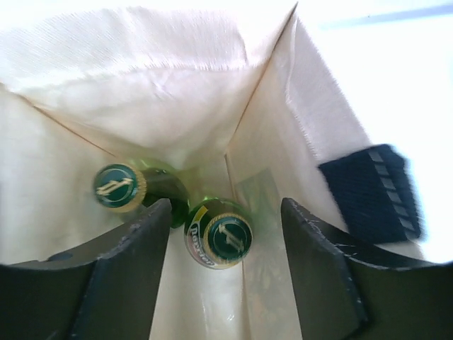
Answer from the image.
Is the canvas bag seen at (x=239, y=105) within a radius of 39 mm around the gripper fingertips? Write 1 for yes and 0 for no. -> 0
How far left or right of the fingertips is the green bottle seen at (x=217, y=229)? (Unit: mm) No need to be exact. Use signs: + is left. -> +4
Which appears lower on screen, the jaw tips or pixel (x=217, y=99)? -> the jaw tips
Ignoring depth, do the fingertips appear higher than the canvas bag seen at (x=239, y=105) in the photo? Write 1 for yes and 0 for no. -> 0
